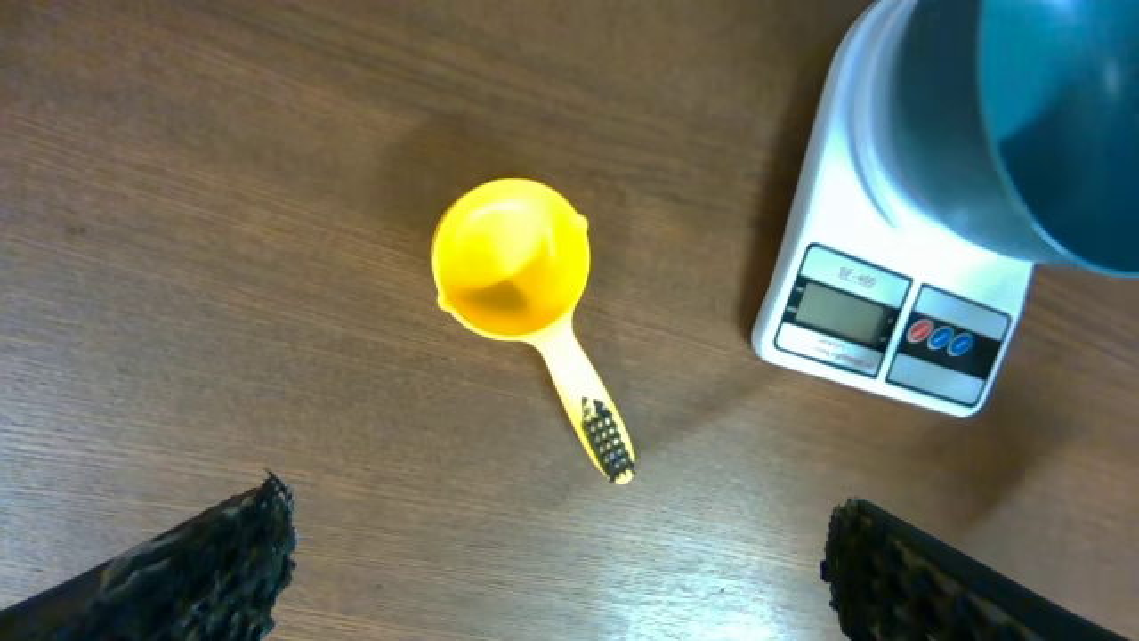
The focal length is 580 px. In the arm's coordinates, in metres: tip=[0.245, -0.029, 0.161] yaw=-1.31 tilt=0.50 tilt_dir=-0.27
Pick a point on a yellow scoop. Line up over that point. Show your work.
Yellow scoop: pixel (511, 243)
Going straight down, the gripper lands at: (465, 384)
Offset right in the image ≈ 0.018 m
Offset up in the image ≈ 0.063 m
Image right, in the arm's axes = (cos(yaw), sin(yaw)) = (cos(-1.31), sin(-1.31)) = (0.258, -0.966)
Image up, in the arm's axes = (-sin(yaw), cos(yaw)) = (0.966, 0.258)
Move = offset right × image right + offset up × image up = 0.018 × (0.258, -0.966) + 0.063 × (0.966, 0.258) = (0.066, -0.001) m
Target = tip + move = (0.245, -0.029) + (0.066, -0.001) = (0.311, -0.030) m
Length of the move = √(0.066² + (-0.001)²) = 0.066 m
Lined up already (within 0.02 m)? 0.066 ≥ 0.02, so no
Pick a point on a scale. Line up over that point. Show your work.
Scale: pixel (892, 310)
Going straight down, the gripper lands at: (465, 384)
Offset right in the image ≈ 0.218 m
Offset up in the image ≈ 0.035 m
Image right, in the arm's axes = (cos(yaw), sin(yaw)) = (cos(-1.31), sin(-1.31)) = (0.258, -0.966)
Image up, in the arm's axes = (-sin(yaw), cos(yaw)) = (0.966, 0.258)
Move = offset right × image right + offset up × image up = 0.218 × (0.258, -0.966) + 0.035 × (0.966, 0.258) = (0.090, -0.202) m
Target = tip + move = (0.245, -0.029) + (0.090, -0.202) = (0.335, -0.231) m
Length of the move = √(0.090² + (-0.202)²) = 0.221 m
Lined up already (within 0.02 m)? 0.221 ≥ 0.02, so no
